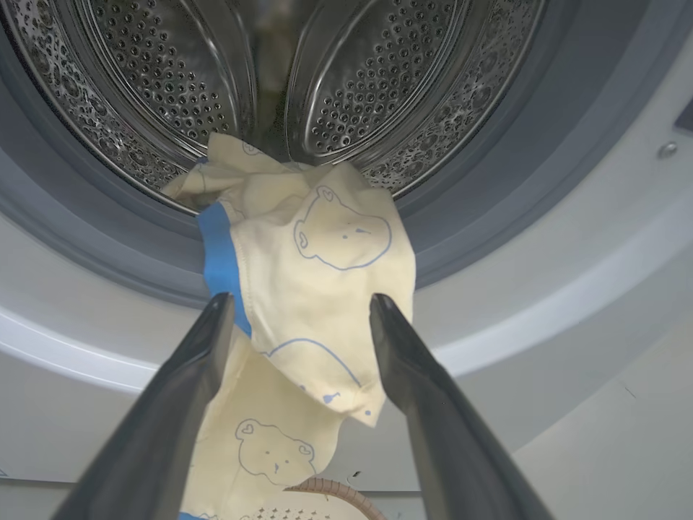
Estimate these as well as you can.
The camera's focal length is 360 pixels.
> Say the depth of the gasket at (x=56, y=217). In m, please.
Roughly 0.159 m
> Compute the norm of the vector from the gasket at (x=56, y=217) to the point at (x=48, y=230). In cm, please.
Roughly 0.8 cm
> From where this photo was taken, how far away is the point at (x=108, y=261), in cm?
Roughly 17.9 cm
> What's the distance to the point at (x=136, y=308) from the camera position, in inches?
Roughly 8.0 in
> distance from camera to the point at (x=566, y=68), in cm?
Roughly 18.8 cm
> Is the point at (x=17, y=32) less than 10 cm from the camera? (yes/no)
No
